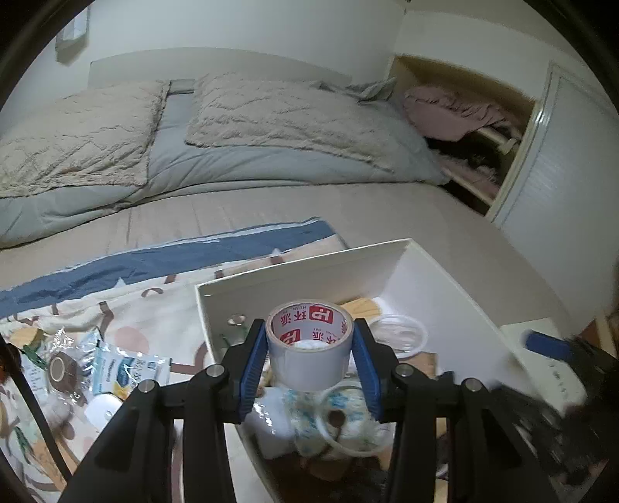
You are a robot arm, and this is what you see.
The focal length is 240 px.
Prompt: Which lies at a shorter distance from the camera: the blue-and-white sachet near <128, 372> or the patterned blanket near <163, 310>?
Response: blue-and-white sachet

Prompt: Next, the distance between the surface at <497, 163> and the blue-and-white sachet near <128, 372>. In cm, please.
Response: 139.8

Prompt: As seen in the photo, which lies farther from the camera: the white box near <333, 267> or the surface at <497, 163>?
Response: surface at <497, 163>

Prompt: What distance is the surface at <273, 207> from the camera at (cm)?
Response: 52.9

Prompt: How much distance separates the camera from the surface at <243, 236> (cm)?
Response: 41.2

